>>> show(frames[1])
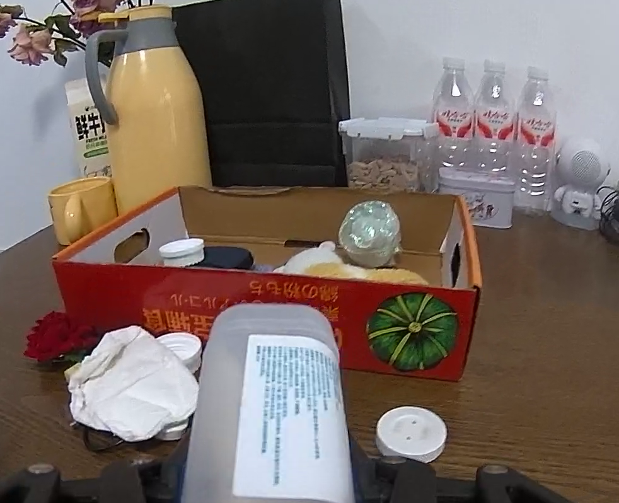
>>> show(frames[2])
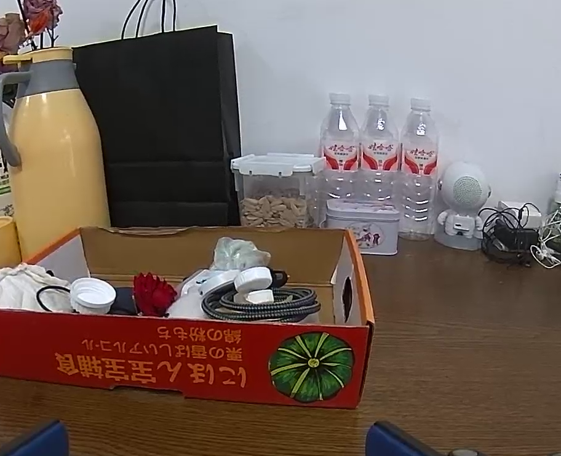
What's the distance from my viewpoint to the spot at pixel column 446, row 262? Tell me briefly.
That's 0.633m.
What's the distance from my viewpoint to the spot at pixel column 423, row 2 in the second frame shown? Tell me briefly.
Approximately 0.673m.
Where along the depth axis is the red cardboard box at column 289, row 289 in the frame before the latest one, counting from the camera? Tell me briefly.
0.302m or so.
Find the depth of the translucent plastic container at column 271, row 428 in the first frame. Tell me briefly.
Approximately 0.094m.
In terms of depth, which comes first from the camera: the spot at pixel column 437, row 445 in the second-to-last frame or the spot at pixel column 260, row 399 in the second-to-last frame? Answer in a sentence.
The spot at pixel column 260, row 399 in the second-to-last frame is closer to the camera.
